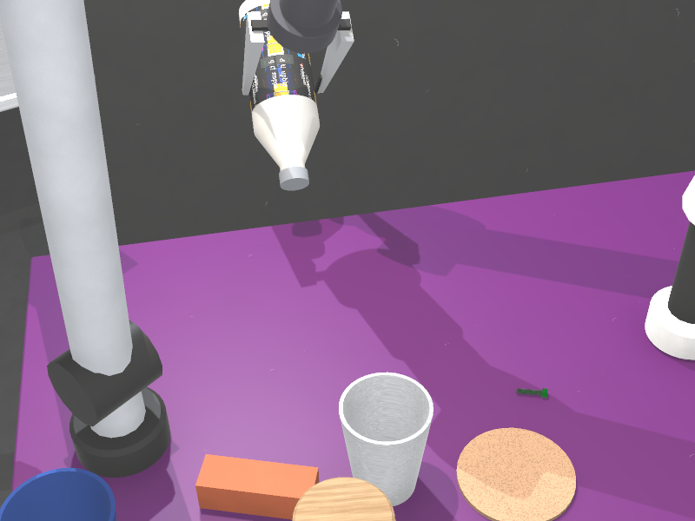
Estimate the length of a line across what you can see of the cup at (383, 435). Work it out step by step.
Physical span ≈ 6.4 cm
Opposite edges: (343, 426), (424, 446)
Span in pixels = √((424 − 343)² + (446 − 426)²) = 83 px
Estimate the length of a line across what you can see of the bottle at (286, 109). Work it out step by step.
Physical span ≈ 6.7 cm
Opposite edges: (252, 114), (316, 105)
Span in pixels = √((316 − 252)² + (114 − 105)²) = 65 px
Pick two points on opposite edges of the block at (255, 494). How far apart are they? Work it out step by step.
Physical span ≈ 4.2 cm
Opposite edges: (253, 514), (259, 460)
Span in pixels = √((259 − 253)² + (514 − 460)²) = 54 px
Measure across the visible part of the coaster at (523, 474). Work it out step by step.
Physical span ≈ 9.7 cm
Opposite edges: (456, 474), (574, 474)
Span in pixels = 574 − 456 = 118 px
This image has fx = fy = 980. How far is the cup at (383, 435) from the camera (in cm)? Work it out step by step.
Distance from the camera = focal length × physical span ÷ span in pixels = 980 × 6.4 ÷ 83 = 75.6 cm
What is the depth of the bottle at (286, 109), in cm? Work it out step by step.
Distance from the camera = focal length × physical span ÷ span in pixels = 980 × 6.7 ÷ 65 = 101.0 cm
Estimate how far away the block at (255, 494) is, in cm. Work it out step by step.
Distance from the camera = focal length × physical span ÷ span in pixels = 980 × 4.2 ÷ 54 = 76.2 cm
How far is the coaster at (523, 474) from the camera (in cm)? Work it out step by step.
Distance from the camera = focal length × physical span ÷ span in pixels = 980 × 9.7 ÷ 118 = 80.6 cm
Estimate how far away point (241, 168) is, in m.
1.361
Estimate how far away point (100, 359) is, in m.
0.743
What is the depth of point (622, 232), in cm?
105.2
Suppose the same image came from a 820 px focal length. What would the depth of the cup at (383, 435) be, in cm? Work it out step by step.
Distance from the camera = focal length × physical span ÷ span in pixels = 820 × 6.4 ÷ 83 = 63.2 cm
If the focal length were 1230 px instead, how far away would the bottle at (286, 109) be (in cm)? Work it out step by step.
Distance from the camera = focal length × physical span ÷ span in pixels = 1230 × 6.7 ÷ 65 = 126.8 cm
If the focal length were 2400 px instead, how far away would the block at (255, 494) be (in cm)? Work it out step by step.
Distance from the camera = focal length × physical span ÷ span in pixels = 2400 × 4.2 ÷ 54 = 186.7 cm
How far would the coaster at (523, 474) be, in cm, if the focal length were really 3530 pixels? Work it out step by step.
Distance from the camera = focal length × physical span ÷ span in pixels = 3530 × 9.7 ÷ 118 = 290.2 cm
